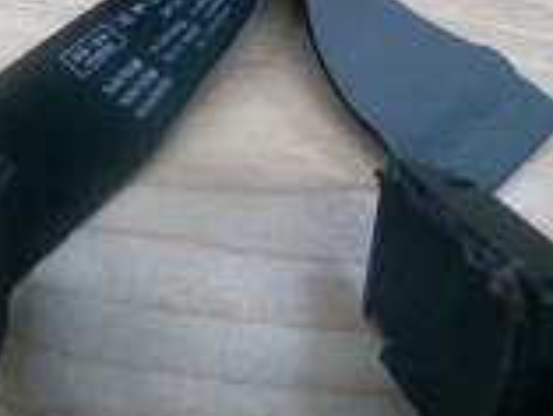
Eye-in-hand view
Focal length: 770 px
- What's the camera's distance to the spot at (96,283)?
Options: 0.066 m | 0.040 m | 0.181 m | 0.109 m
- 0.109 m
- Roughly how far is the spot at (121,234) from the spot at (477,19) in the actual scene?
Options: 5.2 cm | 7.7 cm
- 7.7 cm
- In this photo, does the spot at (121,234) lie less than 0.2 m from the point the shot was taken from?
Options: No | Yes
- Yes
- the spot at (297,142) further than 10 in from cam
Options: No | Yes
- No
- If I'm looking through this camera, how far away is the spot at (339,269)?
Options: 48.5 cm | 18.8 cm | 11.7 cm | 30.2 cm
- 11.7 cm
